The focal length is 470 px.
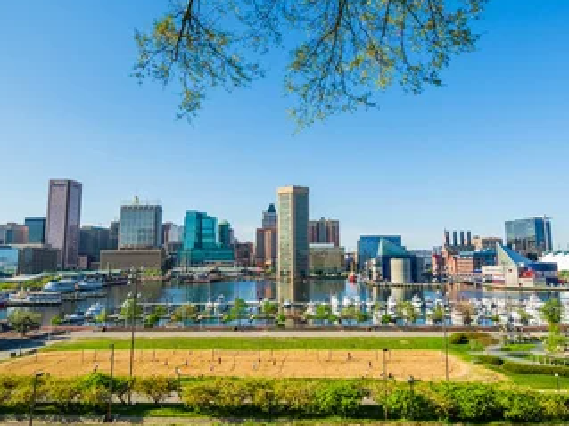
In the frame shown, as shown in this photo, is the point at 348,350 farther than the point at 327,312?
No

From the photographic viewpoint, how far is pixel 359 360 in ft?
83.2

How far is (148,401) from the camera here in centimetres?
1558

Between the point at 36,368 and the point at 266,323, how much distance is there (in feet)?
82.8

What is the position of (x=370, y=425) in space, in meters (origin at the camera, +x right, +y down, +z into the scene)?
(0.82, 2.00, 4.64)

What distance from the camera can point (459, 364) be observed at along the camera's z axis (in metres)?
24.1

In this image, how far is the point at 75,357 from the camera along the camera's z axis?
2694cm

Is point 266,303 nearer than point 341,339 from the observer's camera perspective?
No

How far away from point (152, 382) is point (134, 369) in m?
9.71

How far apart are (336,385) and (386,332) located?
25916 mm

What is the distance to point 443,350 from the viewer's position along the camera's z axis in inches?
1103

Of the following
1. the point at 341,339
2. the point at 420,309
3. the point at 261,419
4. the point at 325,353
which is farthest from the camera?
the point at 420,309

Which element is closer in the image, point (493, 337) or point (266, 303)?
point (493, 337)

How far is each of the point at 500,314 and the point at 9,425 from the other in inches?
1803

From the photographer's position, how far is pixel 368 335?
3419 centimetres

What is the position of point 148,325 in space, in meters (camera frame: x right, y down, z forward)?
(-12.22, 10.06, 43.95)

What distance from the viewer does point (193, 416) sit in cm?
1312

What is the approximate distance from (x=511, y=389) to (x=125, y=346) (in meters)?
24.6

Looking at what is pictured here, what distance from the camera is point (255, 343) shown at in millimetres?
30447

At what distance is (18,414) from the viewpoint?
1324cm

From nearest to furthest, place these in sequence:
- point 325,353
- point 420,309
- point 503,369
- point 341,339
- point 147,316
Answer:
point 503,369 → point 325,353 → point 341,339 → point 147,316 → point 420,309

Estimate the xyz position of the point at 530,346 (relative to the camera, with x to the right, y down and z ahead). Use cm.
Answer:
(1536, 825, 2983)

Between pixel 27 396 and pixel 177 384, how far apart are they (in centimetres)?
409
